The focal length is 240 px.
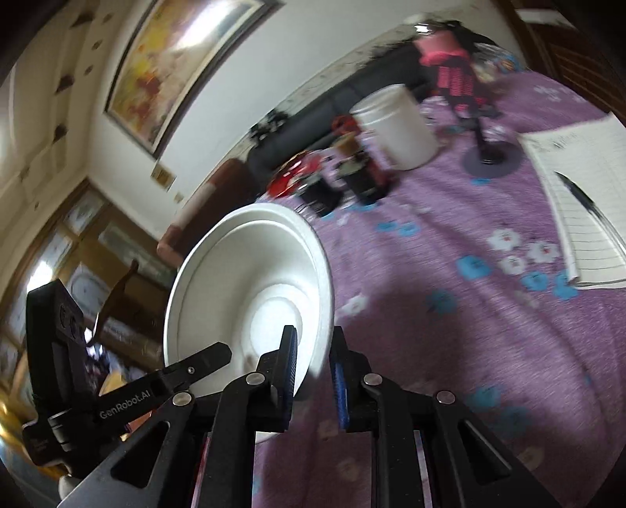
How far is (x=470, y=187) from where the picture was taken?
0.20 m

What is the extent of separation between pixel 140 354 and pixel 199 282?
325.9cm

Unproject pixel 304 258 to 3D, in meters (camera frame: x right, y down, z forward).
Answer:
(-0.003, -0.007, 0.151)

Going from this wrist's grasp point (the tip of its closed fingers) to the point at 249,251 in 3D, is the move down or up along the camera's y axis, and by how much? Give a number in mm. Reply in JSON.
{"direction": "up", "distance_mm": 50}

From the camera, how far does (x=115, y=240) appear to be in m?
2.46

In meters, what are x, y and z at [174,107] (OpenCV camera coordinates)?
(-1.132, -1.361, 1.439)

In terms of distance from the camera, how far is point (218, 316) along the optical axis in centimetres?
18.6

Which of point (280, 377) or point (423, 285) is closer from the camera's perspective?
point (280, 377)

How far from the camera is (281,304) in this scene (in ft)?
0.56

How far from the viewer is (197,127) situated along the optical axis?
160.4cm

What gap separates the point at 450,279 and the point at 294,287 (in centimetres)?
12.2

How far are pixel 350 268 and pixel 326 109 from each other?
1279 millimetres

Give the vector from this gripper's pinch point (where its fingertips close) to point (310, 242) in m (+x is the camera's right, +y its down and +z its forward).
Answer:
(-0.001, -0.049, -0.013)

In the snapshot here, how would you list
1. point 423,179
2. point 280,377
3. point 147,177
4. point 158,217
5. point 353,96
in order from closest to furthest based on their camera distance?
1. point 280,377
2. point 423,179
3. point 353,96
4. point 147,177
5. point 158,217

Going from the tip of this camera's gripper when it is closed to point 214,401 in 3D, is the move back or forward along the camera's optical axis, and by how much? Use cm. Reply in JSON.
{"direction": "back", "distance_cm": 6.2}

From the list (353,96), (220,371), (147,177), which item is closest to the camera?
(220,371)

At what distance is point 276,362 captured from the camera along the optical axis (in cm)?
9.0

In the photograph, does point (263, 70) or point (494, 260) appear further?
point (263, 70)

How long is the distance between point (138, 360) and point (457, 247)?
3427 millimetres

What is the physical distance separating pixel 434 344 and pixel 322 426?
0.354ft

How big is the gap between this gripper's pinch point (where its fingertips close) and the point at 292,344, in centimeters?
2.8

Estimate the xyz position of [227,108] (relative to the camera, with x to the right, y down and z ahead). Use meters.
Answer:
(-0.620, -1.221, 1.444)

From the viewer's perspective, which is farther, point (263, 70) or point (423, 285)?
point (263, 70)

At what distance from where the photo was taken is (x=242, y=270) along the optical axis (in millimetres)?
185

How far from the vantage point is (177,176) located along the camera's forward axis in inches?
82.25

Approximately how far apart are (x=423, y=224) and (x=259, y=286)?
0.547 feet

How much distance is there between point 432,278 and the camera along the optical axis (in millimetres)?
179
